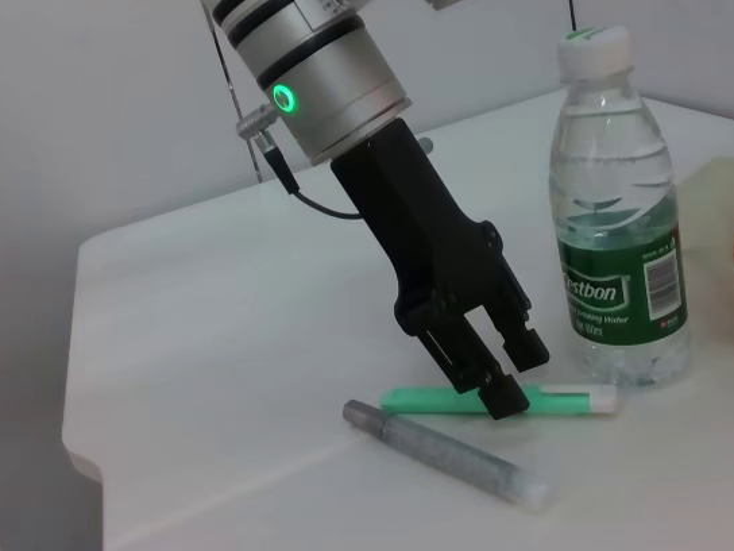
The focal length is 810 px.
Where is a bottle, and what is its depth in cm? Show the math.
Pixel: (611, 165)
Edge pixels: (592, 28), (637, 385)
Apparent span = sqrt((637 - 592)^2 + (385 - 28)^2) = 360 px
Real span: about 17.6 cm
Distance from the camera = focal length * real span / apparent span = 810 * 17.6 / 360 = 39.6 cm
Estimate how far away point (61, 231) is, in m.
0.841
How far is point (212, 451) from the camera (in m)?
0.445
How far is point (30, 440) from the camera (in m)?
0.897
